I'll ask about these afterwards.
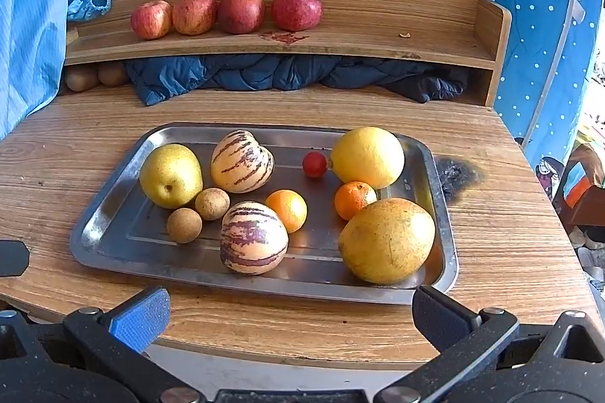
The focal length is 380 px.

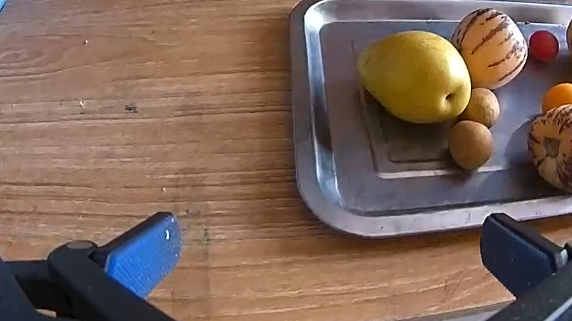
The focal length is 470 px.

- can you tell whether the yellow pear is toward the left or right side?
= right
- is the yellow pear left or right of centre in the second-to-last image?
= left
